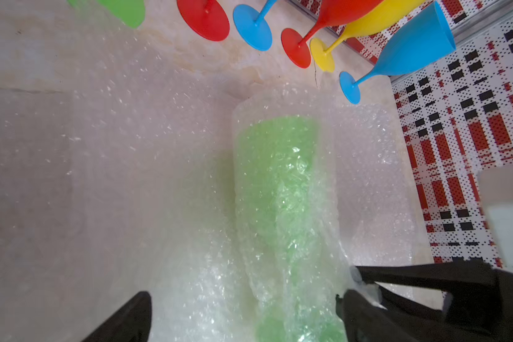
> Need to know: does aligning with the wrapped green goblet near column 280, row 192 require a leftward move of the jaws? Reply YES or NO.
NO.
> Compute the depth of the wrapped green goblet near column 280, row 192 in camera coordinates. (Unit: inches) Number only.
6.4
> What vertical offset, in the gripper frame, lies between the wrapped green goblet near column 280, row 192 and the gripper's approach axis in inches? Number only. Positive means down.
-0.4
